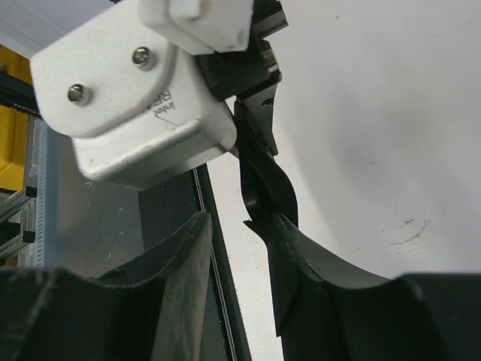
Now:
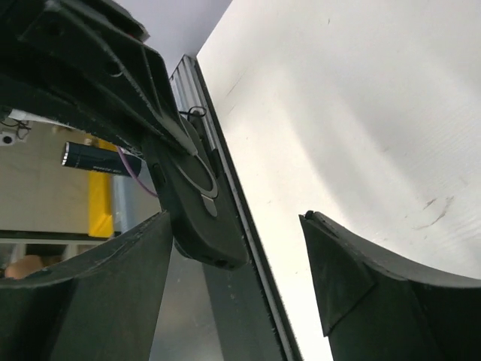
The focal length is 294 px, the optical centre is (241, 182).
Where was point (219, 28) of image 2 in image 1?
out of view
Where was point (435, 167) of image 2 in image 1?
[419, 189]
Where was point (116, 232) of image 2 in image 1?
[29, 188]
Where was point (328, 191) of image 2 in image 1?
[307, 191]
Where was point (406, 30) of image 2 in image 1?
[414, 52]
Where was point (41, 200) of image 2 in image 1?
out of view
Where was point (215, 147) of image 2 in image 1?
hidden
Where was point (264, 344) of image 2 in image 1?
[209, 335]
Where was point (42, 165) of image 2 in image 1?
out of view
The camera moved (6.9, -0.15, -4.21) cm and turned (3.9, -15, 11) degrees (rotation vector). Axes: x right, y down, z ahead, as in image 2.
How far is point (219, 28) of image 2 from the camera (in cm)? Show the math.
In image 1: out of view, so can't triangulate
Depth by eye: about 68.0 cm
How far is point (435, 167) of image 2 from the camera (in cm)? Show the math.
In image 1: (419, 189)
Lens distortion: small
With the camera's turn undone = (419, 189) rotated by (-3.9, 15, -11) degrees = (547, 162)
Parallax in x = 547 - 435 = 112 px
Pixels from centre = 547 - 241 = 306 px
Depth = (focal length * move right - pixels from centre * move ahead) / parallax = (294 * 6.9 - 306 * (-4.21)) / 112 = (2028.6 - (-1288.26)) / 112 = 3316.86 / 112 = 29.6 cm
